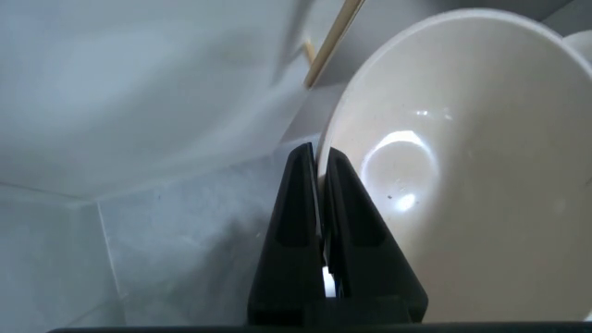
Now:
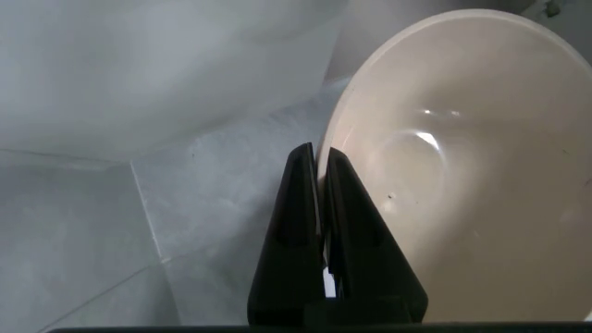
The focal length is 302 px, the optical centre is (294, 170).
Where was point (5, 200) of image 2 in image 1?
[6, 234]
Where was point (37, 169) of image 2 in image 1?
[29, 207]
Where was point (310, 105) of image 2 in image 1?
[263, 159]
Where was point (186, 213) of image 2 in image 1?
[148, 250]
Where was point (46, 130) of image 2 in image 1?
[62, 176]
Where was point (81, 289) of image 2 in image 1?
[56, 320]
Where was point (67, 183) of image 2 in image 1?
[50, 220]
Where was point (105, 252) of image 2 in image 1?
[75, 285]
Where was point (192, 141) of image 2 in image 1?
[159, 184]
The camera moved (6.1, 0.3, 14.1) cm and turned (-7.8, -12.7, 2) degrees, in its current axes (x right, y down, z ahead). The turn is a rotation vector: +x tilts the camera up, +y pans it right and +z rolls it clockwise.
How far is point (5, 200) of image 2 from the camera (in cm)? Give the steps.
In image 1: (6, 234)
Lens distortion: small
With the camera's turn undone = (6, 234) rotated by (7.8, 12.7, -2) degrees = (118, 193)
Disparity in x = 118 - 5 = 113 px
Pixels from centre = 118 - 294 = -176 px
Depth = (focal length * move right - pixels from centre * move ahead) / disparity = (302 * 6.1 - (-176) * 14.1) / 113 = (1842.2 - (-2481.6)) / 113 = 4323.8 / 113 = 38.3 cm
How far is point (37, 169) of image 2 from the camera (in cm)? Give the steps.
In image 1: (29, 207)
Lens distortion: small
With the camera's turn undone = (29, 207) rotated by (7.8, 12.7, -2) degrees = (132, 170)
Disparity in x = 132 - 37 = 95 px
Pixels from centre = 132 - 294 = -162 px
Depth = (focal length * move right - pixels from centre * move ahead) / disparity = (302 * 6.1 - (-162) * 14.1) / 95 = (1842.2 - (-2284.2)) / 95 = 4126.4 / 95 = 43.4 cm
